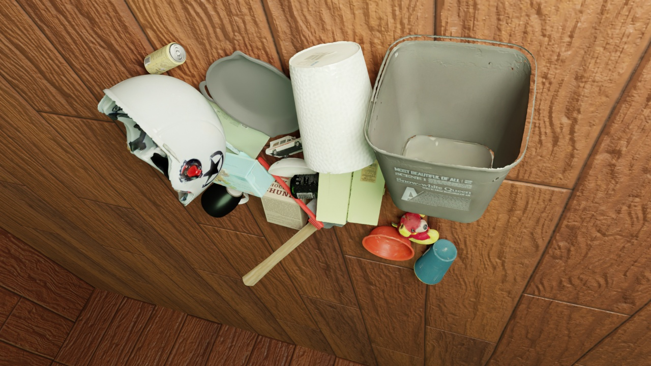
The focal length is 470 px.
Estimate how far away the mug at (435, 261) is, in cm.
114.2
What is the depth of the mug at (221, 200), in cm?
119.4
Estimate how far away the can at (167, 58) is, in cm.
82.4
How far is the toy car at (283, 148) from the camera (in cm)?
93.5
